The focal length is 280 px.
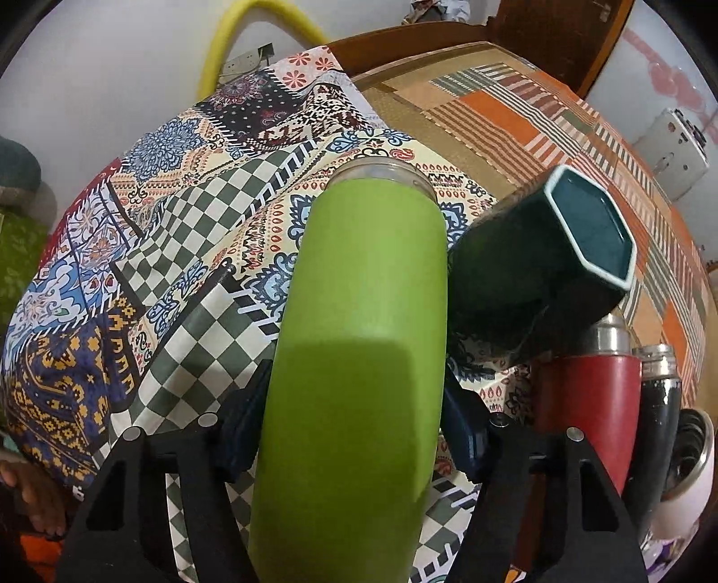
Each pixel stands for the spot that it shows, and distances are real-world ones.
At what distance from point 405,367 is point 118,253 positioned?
0.906 ft

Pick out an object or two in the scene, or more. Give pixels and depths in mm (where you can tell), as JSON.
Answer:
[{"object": "dark green hexagonal cup", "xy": [552, 260], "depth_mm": 62}, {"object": "red bottle", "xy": [588, 386]}]

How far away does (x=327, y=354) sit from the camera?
0.256 ft

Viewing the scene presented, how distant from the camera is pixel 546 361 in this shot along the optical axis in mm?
103

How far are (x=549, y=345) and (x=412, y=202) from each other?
7.7 cm

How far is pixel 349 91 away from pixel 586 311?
1.615 feet

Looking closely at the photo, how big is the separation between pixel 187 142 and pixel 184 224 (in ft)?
0.63

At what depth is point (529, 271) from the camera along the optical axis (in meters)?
0.07

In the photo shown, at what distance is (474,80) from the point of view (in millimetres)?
497

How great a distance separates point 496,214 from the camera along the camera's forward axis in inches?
3.21

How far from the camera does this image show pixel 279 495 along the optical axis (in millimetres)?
66

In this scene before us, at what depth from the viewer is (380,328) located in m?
0.08

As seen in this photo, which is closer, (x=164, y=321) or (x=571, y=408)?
(x=571, y=408)

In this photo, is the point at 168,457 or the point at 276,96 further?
the point at 276,96

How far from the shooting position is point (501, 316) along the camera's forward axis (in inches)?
3.63

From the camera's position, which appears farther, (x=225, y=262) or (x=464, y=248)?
(x=225, y=262)

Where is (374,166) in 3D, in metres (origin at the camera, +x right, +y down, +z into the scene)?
(0.009, -0.053, 0.104)

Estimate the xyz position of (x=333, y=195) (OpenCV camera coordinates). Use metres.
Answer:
(-0.007, -0.039, 0.101)
